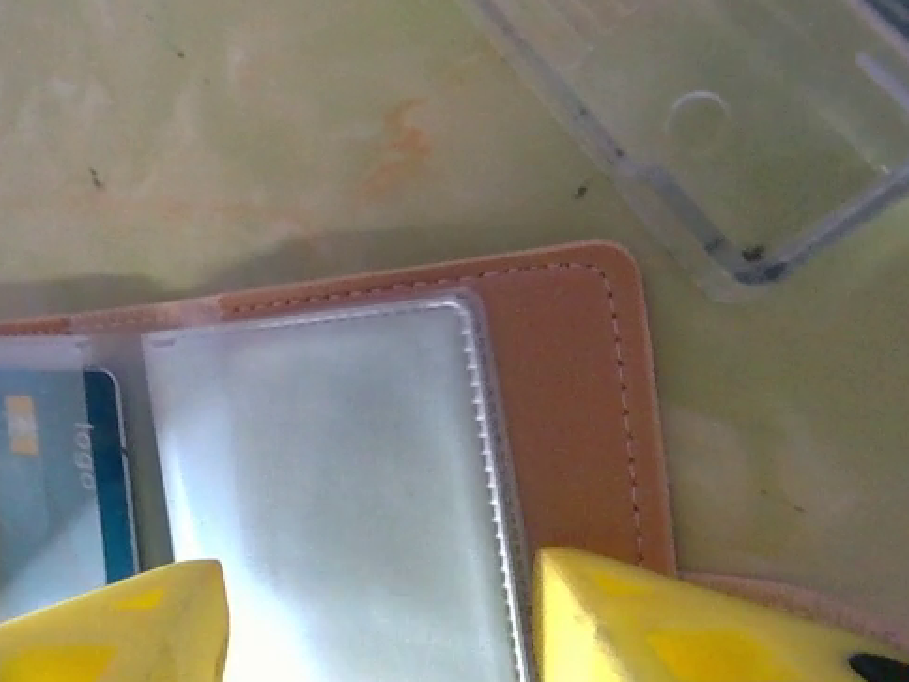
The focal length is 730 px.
Which of the tan wallet located at (x=566, y=314) or the blue credit card located at (x=40, y=506) could a straight wire from the camera reach only using the longer length?
A) the blue credit card
B) the tan wallet
-> A
Suppose a calibration error shifted a marker from the blue credit card located at (x=40, y=506) to the tan wallet located at (x=566, y=314). In which direction is the shift, left or right?
A) right
B) left
-> A
Would a gripper moving from the tan wallet located at (x=566, y=314) to the blue credit card located at (x=40, y=506) need to go leftward in the frame?
A) no
B) yes
-> B
For the blue credit card located at (x=40, y=506) and the tan wallet located at (x=566, y=314) to be equally far from the camera by moving only the tan wallet located at (x=566, y=314), should the tan wallet located at (x=566, y=314) go away from the camera or toward the camera?
A) away from the camera
B) toward the camera
-> A
